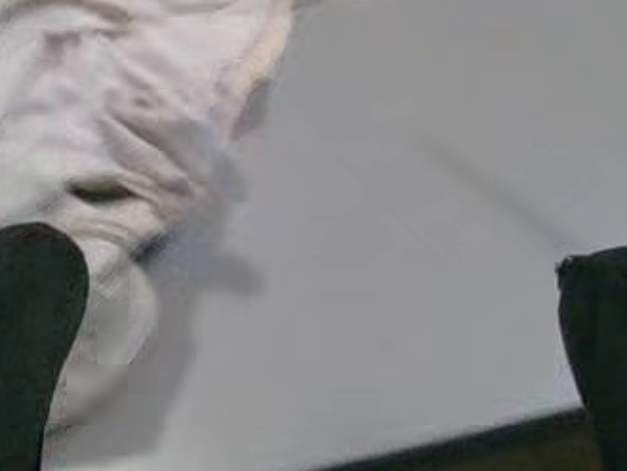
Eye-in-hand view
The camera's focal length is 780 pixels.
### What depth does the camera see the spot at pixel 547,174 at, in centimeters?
Around 40.8 centimeters.

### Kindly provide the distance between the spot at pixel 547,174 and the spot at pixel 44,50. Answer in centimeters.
Around 26.2 centimeters.

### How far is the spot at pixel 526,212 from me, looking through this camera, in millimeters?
Around 381 millimeters.

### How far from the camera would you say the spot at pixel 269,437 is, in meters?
Around 0.271 meters.

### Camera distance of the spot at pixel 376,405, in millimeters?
Around 283 millimeters.

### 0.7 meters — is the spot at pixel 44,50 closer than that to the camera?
Yes.

